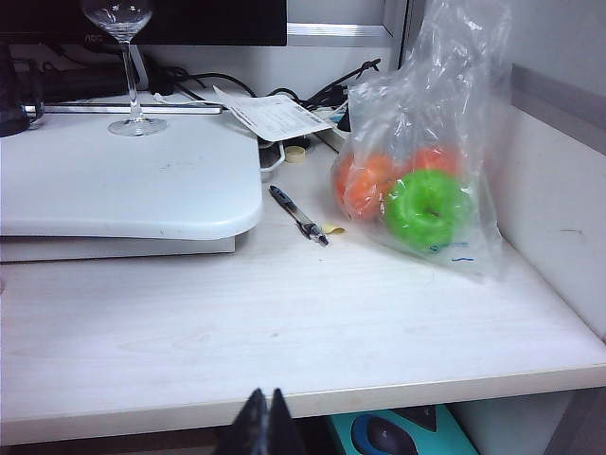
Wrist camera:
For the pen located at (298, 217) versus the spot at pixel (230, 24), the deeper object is the spot at pixel (230, 24).
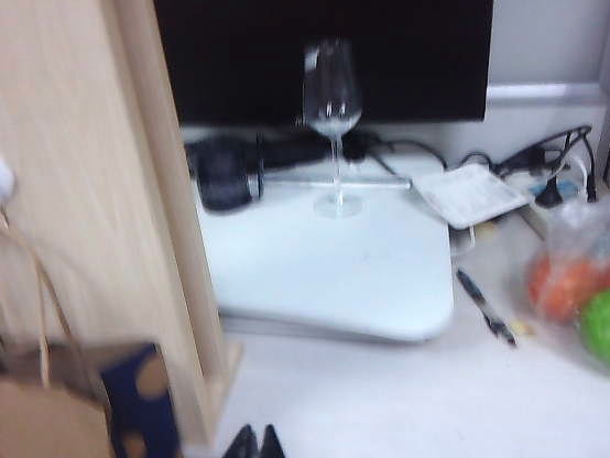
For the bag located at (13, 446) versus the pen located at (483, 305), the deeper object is the pen.
